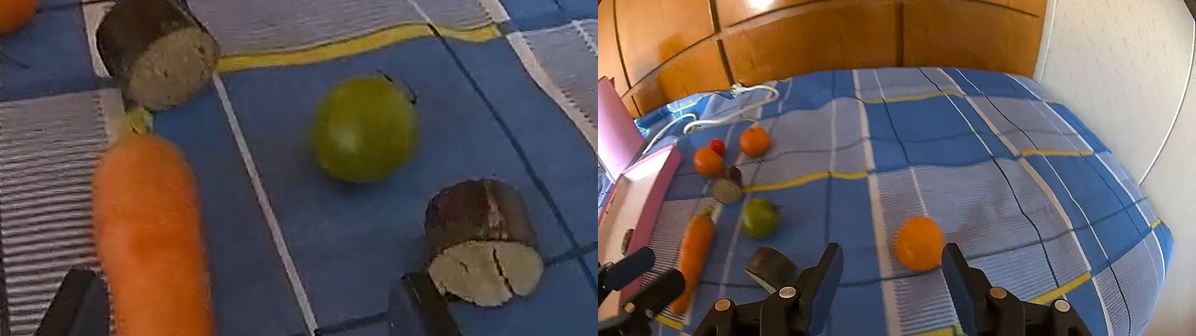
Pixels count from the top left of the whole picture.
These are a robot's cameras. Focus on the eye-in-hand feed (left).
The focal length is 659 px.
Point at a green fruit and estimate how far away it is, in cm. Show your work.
Pixel: (364, 129)
Endpoints: (364, 74), (364, 184)
Size in pixels = 184 − 74 = 110 px
True size ≈ 3.3 cm
Distance = focal length × true size ÷ size in pixels = 659 × 3.3 ÷ 110 = 19.8 cm
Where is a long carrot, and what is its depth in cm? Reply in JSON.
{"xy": [159, 308], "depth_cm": 14.4}
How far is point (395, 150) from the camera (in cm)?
19.0
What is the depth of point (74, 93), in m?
0.22
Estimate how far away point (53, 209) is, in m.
0.18
